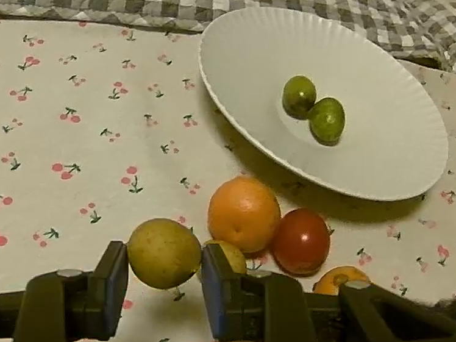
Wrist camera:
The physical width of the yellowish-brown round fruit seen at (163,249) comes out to 24 millimetres.
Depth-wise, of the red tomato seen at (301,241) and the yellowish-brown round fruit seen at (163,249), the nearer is the yellowish-brown round fruit.
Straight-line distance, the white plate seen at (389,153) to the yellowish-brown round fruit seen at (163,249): 252 millimetres.
